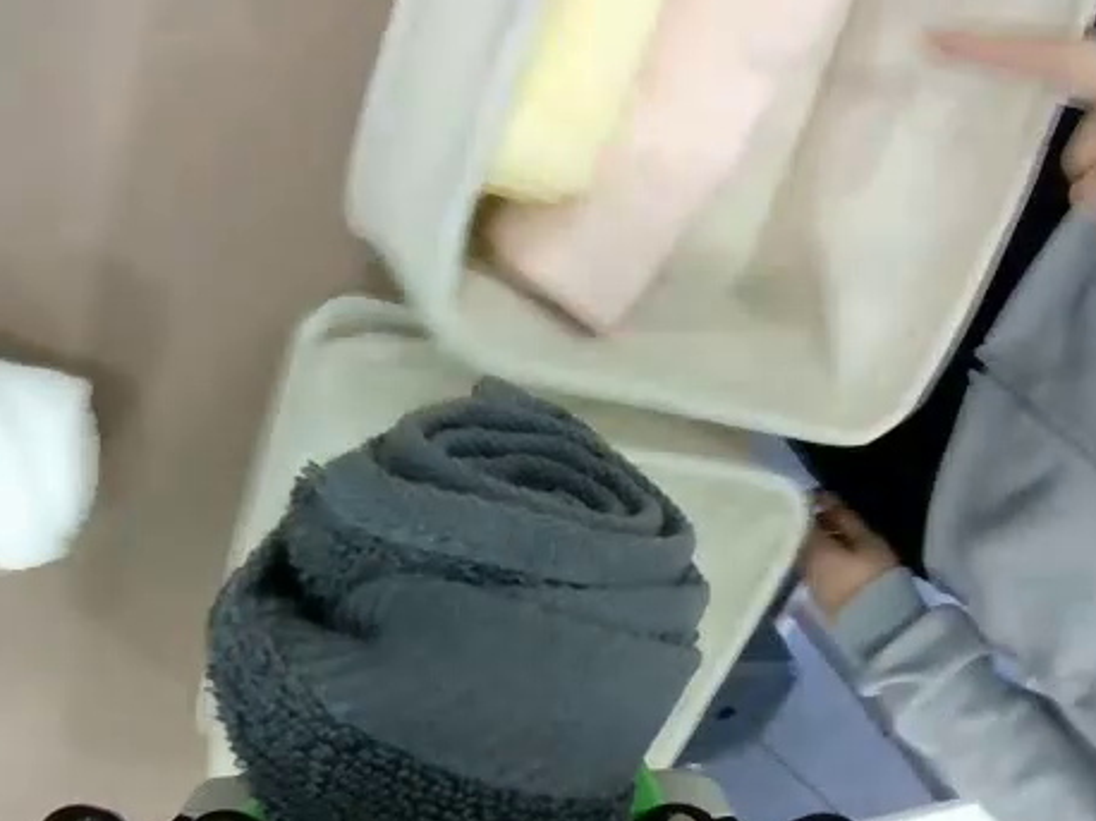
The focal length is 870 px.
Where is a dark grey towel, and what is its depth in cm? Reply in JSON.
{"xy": [451, 652], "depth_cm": 10.1}
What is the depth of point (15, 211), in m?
0.308
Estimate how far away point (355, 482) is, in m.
0.109
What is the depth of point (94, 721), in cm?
46.8
